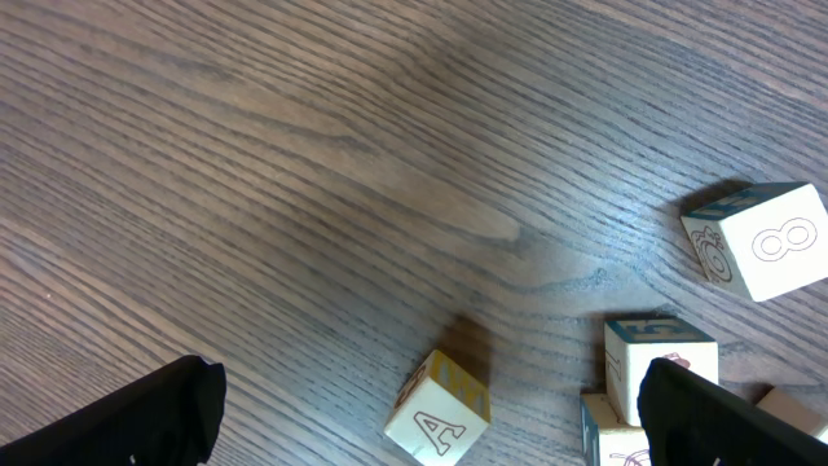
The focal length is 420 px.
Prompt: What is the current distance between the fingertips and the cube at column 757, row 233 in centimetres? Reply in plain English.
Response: Around 12.6 cm to the cube at column 757, row 233.

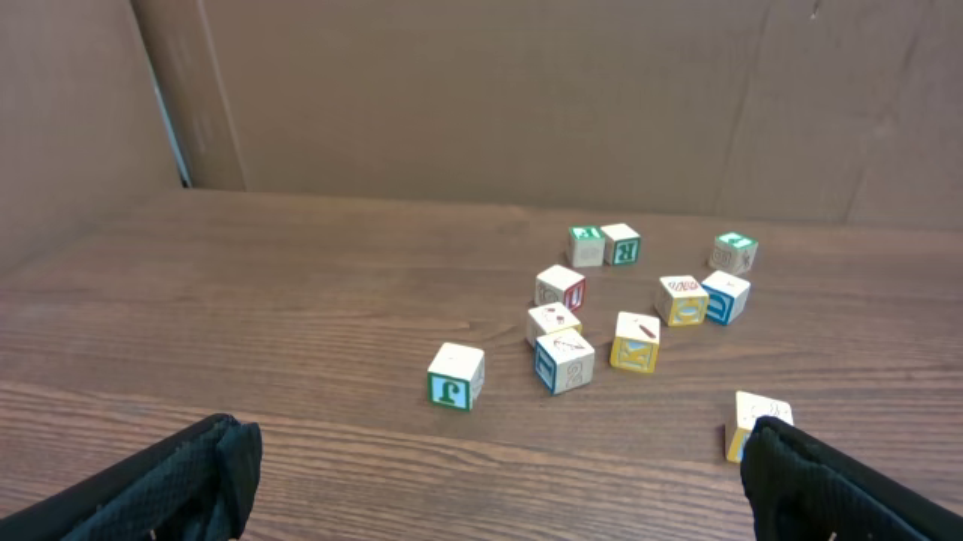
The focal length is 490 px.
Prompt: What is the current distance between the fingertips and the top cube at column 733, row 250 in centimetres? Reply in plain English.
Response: Around 43.7 cm to the top cube at column 733, row 250.

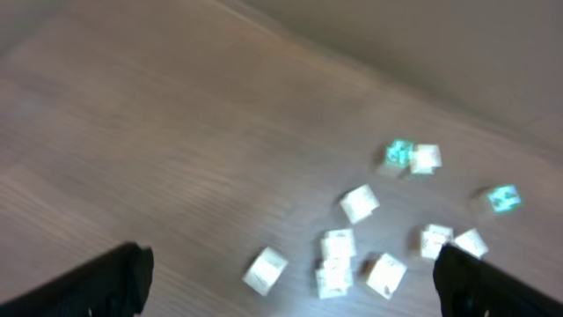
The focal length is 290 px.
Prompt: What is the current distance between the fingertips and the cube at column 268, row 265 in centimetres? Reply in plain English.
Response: Around 23.3 cm to the cube at column 268, row 265.

